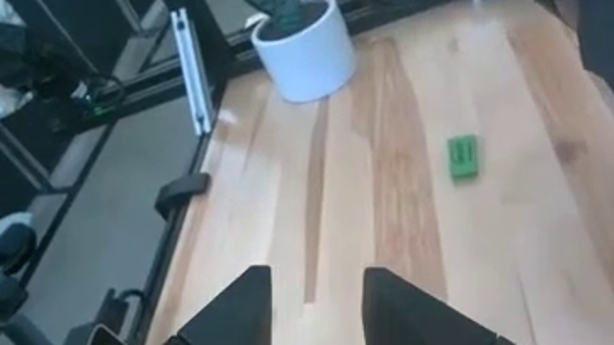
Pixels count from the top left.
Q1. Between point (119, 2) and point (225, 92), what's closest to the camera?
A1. point (225, 92)

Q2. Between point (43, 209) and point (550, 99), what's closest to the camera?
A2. point (550, 99)

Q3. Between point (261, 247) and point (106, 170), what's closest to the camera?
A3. point (261, 247)

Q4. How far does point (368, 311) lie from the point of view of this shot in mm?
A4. about 100 mm

